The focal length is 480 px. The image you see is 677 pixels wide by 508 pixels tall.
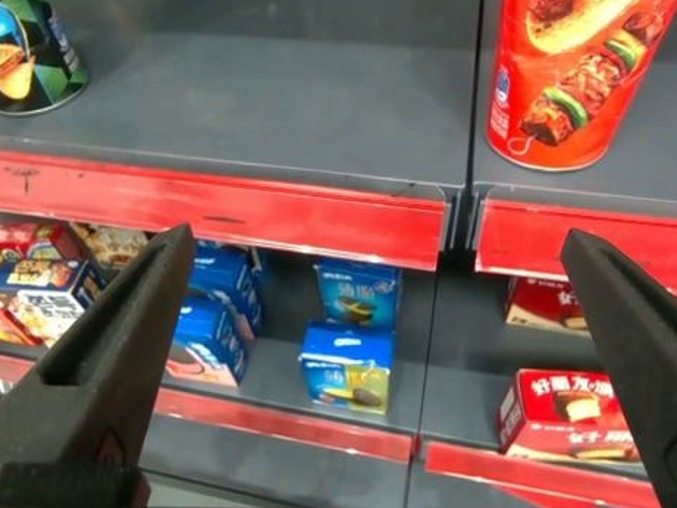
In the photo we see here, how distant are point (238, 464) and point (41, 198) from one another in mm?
631

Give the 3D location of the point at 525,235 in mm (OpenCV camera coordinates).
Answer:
(99, -10, 252)

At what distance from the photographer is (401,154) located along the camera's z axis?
0.899 ft

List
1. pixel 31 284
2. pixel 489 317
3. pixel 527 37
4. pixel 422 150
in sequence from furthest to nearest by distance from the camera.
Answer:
pixel 489 317
pixel 31 284
pixel 422 150
pixel 527 37

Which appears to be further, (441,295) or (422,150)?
(441,295)

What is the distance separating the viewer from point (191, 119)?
0.31 meters

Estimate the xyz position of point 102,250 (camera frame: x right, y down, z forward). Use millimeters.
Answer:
(-354, -6, 728)

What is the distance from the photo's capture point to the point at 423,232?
264mm

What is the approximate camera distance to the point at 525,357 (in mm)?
631

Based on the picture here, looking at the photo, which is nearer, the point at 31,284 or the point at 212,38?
the point at 212,38

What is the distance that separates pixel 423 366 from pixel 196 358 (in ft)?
0.95

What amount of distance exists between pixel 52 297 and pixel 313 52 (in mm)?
429

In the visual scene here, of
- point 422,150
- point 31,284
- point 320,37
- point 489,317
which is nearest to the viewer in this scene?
point 422,150

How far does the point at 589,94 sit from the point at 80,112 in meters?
0.31

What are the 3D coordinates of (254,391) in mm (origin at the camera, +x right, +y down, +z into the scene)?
(-109, 181, 634)

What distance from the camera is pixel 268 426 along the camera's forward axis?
63.2 cm

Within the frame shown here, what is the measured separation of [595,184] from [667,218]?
0.123 feet

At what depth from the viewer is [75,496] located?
0.06 m

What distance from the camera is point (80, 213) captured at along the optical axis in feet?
1.02

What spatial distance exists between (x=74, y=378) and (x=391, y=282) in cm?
49.7

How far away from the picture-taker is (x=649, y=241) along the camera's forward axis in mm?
238

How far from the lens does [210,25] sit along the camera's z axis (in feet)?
1.28

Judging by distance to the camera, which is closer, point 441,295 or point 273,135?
point 273,135
